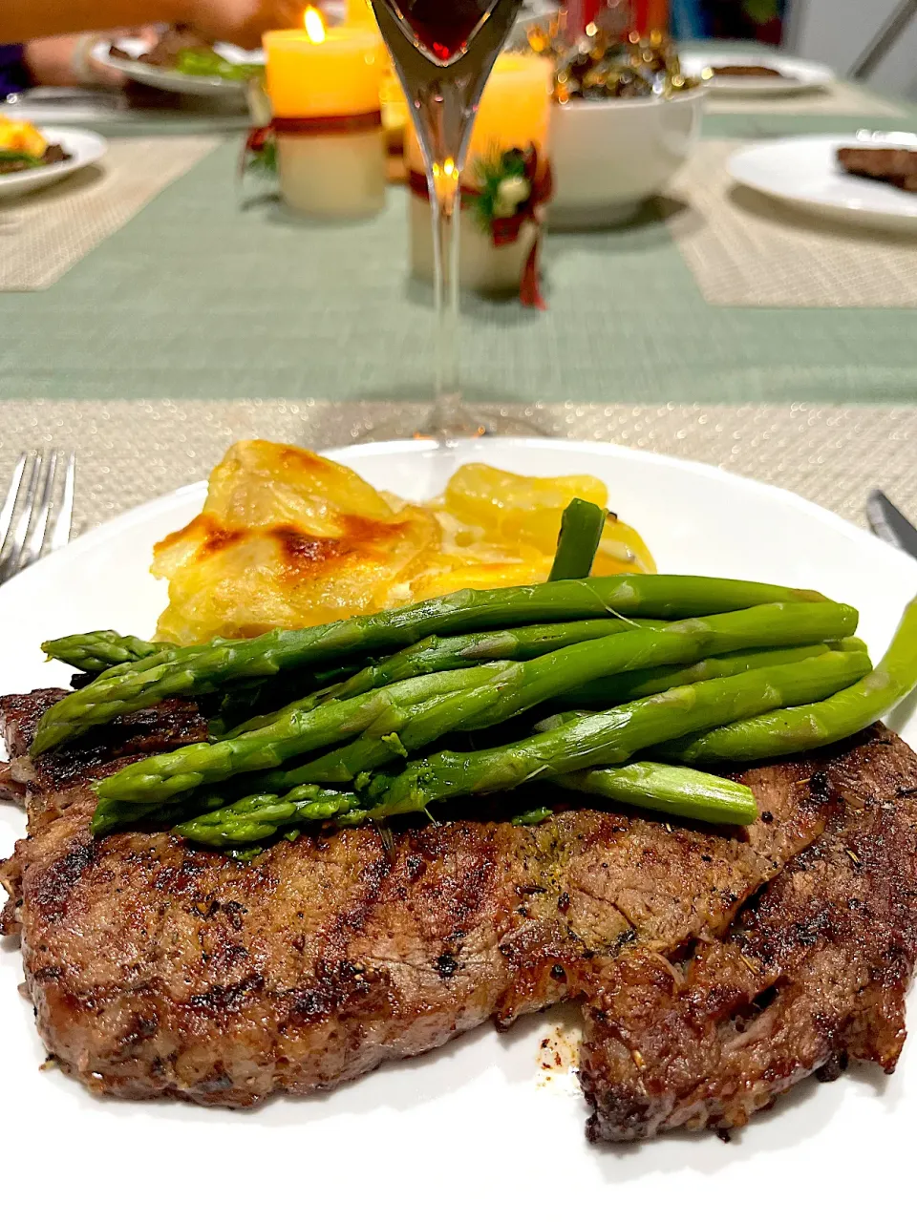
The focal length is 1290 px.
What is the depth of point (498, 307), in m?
0.767
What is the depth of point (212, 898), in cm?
41.1
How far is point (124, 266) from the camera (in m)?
0.805
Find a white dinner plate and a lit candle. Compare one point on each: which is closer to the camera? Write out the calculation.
White dinner plate: pixel (171, 74), depth ~ 108.1 cm
Lit candle: pixel (485, 151), depth ~ 71.4 cm
Comparison: 71.4 < 108.1
Closer to the camera: lit candle
